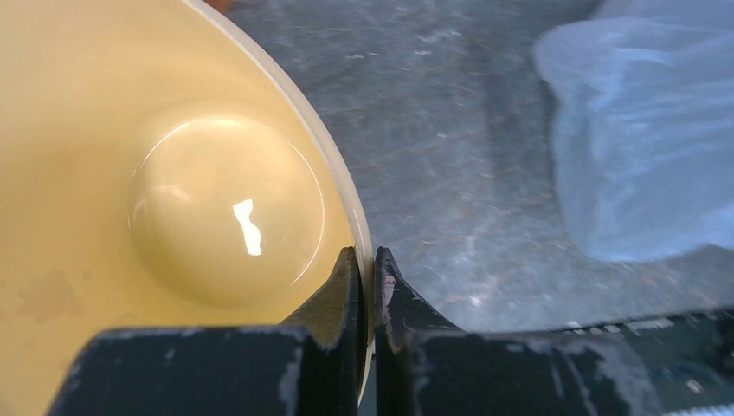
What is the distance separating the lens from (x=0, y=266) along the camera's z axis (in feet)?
0.52

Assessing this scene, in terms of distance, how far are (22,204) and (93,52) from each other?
0.08 meters

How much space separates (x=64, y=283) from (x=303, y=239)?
0.367 ft

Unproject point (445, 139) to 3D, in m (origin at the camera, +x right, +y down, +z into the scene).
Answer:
(0.068, -0.064, 0.349)

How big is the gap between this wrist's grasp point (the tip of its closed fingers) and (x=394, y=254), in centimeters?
22.2

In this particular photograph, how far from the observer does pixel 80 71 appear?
155 mm

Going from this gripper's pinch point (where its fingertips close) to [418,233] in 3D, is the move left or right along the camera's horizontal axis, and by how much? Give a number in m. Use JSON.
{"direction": "right", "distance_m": 0.046}

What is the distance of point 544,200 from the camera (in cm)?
36.2

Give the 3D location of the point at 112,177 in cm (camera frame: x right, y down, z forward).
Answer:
(-13.3, -1.6, 18.9)

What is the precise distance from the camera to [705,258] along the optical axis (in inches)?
14.84

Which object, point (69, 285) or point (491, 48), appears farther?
point (491, 48)

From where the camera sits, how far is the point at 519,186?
359mm

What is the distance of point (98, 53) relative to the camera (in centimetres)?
15.1

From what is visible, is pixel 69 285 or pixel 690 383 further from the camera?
pixel 690 383

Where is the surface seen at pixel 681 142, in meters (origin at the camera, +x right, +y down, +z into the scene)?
(0.296, -0.064, 0.355)

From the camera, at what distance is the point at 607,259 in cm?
37.5

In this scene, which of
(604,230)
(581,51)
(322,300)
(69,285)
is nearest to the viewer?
(322,300)

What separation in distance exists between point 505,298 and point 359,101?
24.2 cm

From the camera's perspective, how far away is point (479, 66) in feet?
1.11

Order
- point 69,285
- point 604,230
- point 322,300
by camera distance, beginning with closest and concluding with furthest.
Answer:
point 322,300 < point 69,285 < point 604,230

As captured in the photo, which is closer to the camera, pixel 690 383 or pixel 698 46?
pixel 698 46

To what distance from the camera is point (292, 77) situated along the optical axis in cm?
33.6

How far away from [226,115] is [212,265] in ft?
0.26

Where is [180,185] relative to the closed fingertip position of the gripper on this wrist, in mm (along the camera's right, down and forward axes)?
(-98, -31, 44)

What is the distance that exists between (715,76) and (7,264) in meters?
0.53

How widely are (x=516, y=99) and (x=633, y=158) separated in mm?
130

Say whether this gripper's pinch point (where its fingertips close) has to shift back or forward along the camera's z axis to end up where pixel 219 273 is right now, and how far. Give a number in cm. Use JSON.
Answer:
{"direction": "forward", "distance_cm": 4.9}
